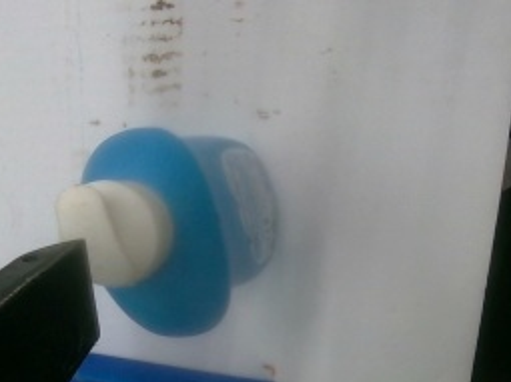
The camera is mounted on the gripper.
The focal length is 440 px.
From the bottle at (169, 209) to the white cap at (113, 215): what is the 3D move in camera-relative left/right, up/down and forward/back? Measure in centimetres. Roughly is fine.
left 1 centimetre, down 0 centimetres, back 2 centimetres
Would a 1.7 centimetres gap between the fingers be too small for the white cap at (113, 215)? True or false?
true
